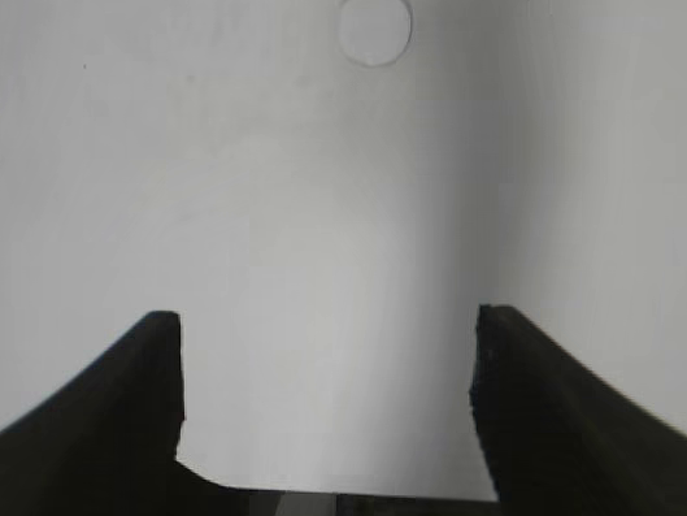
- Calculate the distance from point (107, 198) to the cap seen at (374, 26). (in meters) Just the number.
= 0.177
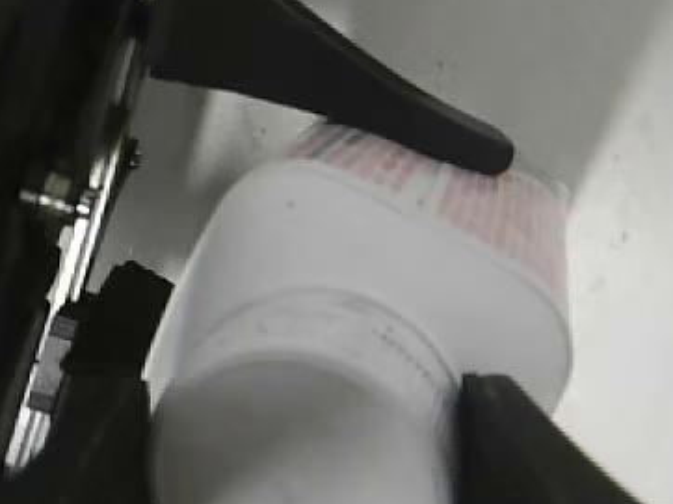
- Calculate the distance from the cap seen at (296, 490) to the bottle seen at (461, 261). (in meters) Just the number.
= 0.038
